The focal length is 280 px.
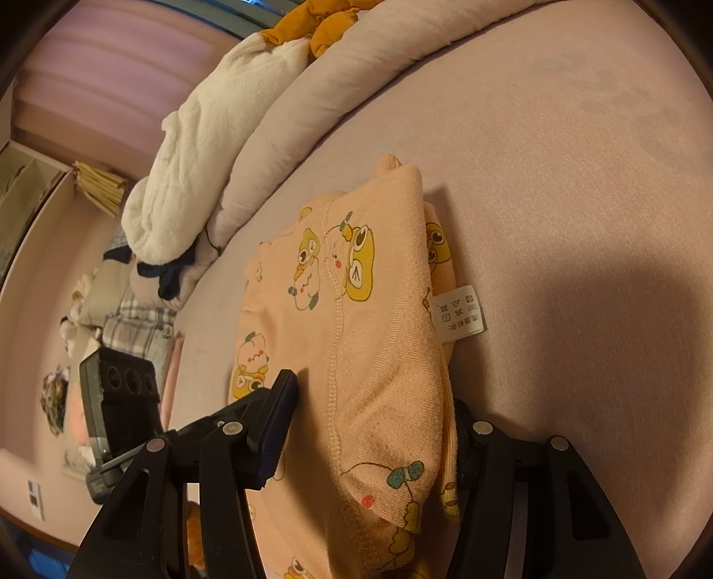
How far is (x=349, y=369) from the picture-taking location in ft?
0.314

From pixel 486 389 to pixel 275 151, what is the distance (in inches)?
13.51

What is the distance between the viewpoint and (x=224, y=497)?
0.045 m

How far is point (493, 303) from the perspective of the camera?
91 millimetres

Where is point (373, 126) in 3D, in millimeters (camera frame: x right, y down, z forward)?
(17, -161, 212)

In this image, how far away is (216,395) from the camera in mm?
274

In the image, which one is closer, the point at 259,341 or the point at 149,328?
the point at 259,341

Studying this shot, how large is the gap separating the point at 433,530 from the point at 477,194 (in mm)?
135

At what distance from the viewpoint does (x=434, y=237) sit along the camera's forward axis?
109 millimetres

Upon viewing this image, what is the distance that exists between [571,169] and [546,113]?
0.044 m

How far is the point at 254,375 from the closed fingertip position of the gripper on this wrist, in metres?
0.087

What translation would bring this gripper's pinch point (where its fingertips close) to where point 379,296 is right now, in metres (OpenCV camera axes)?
(0.007, -0.039, -0.034)

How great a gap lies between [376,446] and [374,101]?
11.98 inches

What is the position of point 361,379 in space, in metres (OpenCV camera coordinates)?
(0.002, 0.025, 0.087)

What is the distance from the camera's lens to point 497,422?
2.90 inches

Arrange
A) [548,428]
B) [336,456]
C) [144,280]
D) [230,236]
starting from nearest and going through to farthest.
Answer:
[548,428]
[336,456]
[230,236]
[144,280]

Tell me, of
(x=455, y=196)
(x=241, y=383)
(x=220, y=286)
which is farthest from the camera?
(x=220, y=286)

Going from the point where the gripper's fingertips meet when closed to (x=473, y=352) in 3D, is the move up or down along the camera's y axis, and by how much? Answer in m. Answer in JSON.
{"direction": "up", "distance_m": 0.019}

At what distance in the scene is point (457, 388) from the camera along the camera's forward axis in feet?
0.293

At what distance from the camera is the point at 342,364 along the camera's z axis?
100 millimetres

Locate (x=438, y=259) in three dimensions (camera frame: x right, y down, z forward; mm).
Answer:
(33, -17, 106)

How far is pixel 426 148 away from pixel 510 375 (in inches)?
5.50

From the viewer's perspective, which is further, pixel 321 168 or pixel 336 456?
pixel 321 168

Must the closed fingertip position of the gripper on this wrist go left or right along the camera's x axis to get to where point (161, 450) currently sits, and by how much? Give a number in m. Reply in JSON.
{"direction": "left", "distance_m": 0.058}

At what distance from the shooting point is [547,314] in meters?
0.073

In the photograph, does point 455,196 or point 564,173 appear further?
point 455,196

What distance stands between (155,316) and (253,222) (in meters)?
0.734
